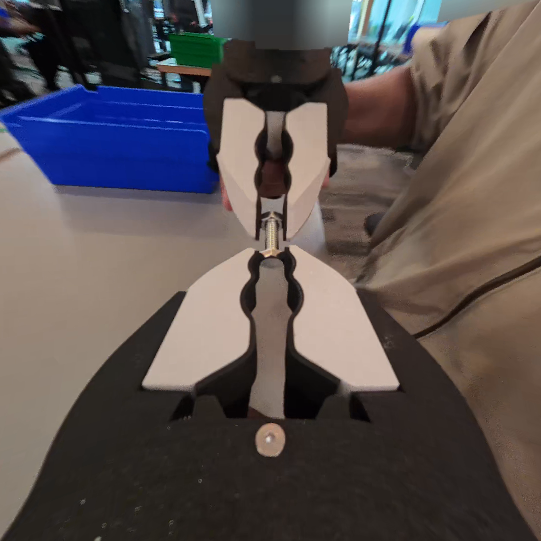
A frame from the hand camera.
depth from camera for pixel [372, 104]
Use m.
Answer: 0.327 meters
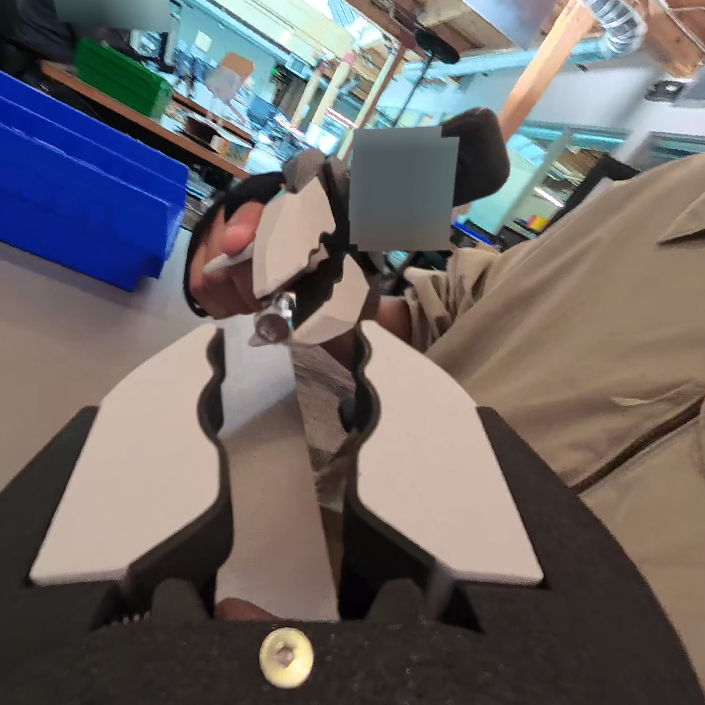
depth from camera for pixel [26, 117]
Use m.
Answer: 0.459 meters
